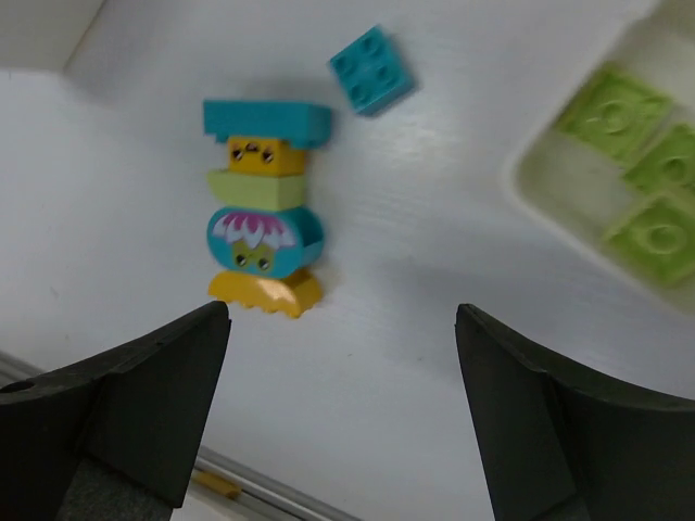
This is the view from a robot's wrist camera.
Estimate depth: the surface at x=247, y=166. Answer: 23.2 centimetres
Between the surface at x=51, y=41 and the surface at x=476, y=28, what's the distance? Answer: 26.5 centimetres
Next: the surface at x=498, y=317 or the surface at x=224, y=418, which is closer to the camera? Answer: the surface at x=498, y=317
